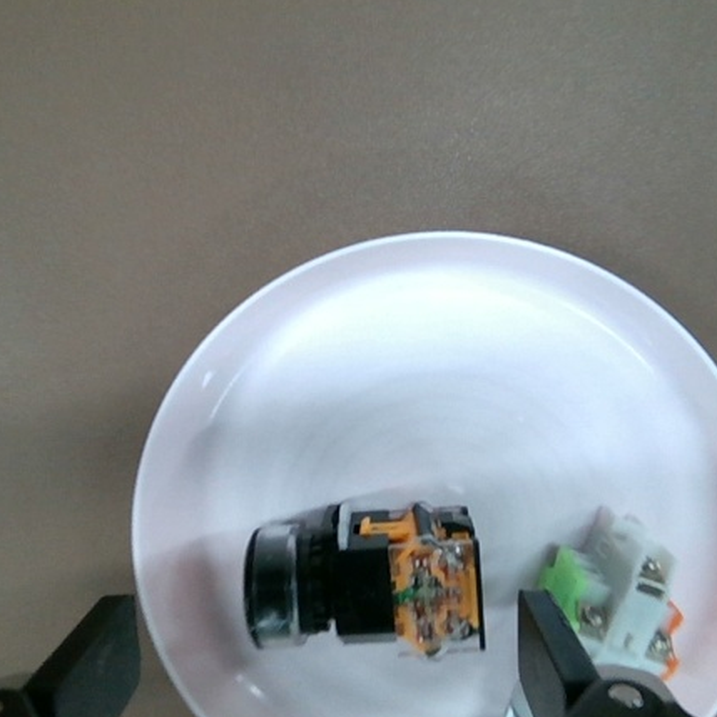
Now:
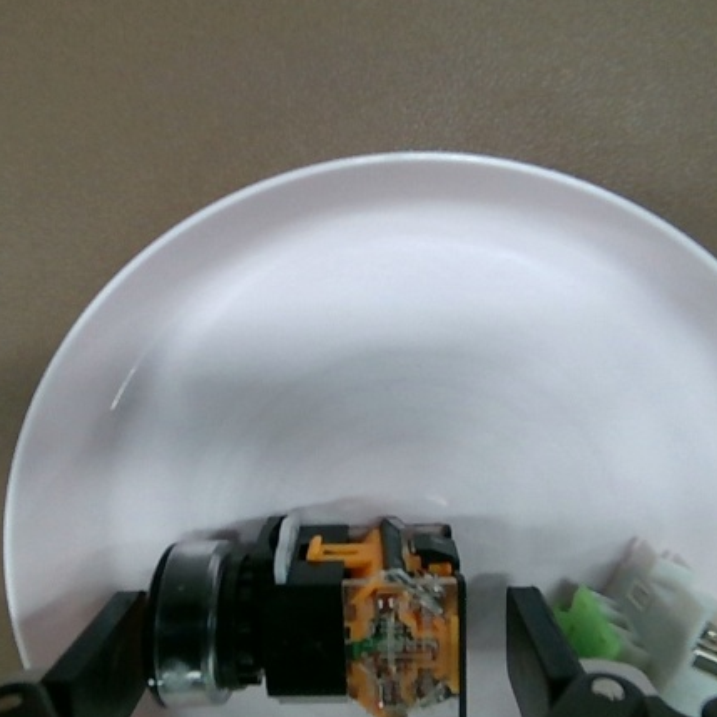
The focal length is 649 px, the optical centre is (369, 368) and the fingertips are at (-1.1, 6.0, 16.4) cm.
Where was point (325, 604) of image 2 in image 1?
[377, 564]
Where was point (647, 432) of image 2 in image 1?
[609, 425]
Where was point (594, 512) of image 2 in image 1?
[572, 487]
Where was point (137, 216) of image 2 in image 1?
[220, 282]
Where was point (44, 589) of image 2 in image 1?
[160, 565]
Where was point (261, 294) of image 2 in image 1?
[313, 341]
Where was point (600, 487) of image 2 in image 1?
[575, 468]
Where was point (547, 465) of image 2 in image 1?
[535, 454]
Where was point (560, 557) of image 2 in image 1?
[548, 522]
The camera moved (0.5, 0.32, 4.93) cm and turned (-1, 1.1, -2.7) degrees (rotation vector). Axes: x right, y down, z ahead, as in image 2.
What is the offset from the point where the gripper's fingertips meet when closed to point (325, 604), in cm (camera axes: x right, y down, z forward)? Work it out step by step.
Match in image 1: (377, 564)
Lens distortion: small
Without the rotation = (377, 564) rotated by (1, -1.1, 2.7) degrees = (356, 552)
Disparity in y = 552 - 604 = -52 px
Pixels from centre = 552 - 368 = 184 px
Depth = (focal length · move down - pixels from centre · move ahead) / disparity = (649 · 0.32 - 184 · 4.93) / (-52) = (207.68 - 907.12) / (-52) = -699.44 / (-52) = 13.5 cm
Right of the camera = (x - centre x) · depth / focal length = (325 - 369) · 13.5 / 649 = -0.9 cm
Down from the camera = (y - centre y) · depth / focal length = (604 - 368) · 13.5 / 649 = 4.9 cm
Offset = (right, down, depth) - fingertips = (-0.9, 4.9, 13.5) - (-1.1, 6.0, 16.4) = (0.2, -1.1, -2.9) cm
Between the fingers? maybe
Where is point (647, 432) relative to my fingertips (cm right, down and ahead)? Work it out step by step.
Match in image 1: (609, 425)
Lens distortion: small
Without the rotation = (609, 425) rotated by (1, -1.1, 2.7) degrees = (592, 424)
Disparity in x = 592 - 647 = -55 px
Pixels from centre = 592 - 369 = 223 px
Depth = (focal length · move right - pixels from centre · move ahead) / disparity = (649 · 0.5 - 223 · 4.93) / (-55) = (324.5 - 1099.39) / (-55) = -774.89 / (-55) = 14.1 cm
Right of the camera = (x - centre x) · depth / focal length = (647 - 369) · 14.1 / 649 = 6.0 cm
Down from the camera = (y - centre y) · depth / focal length = (432 - 368) · 14.1 / 649 = 1.4 cm
Offset = (right, down, depth) - fingertips = (6.0, 1.4, 14.1) - (-1.1, 6.0, 16.4) = (7.1, -4.6, -2.3) cm
Between the fingers? no
